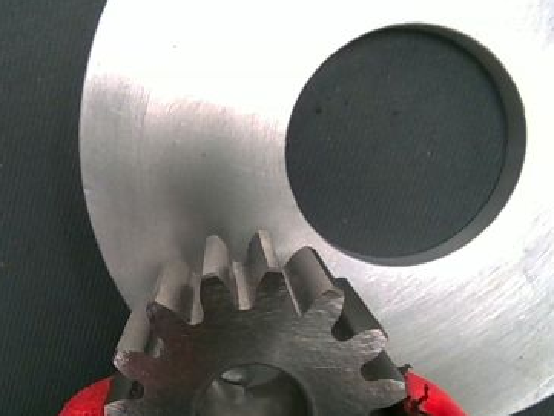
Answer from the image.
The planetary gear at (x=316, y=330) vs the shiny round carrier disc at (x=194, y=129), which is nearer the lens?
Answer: The planetary gear
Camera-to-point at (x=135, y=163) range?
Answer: Approx. 0.125 m
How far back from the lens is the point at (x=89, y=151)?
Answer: Approx. 0.124 m
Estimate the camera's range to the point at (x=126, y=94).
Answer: Approx. 0.122 m
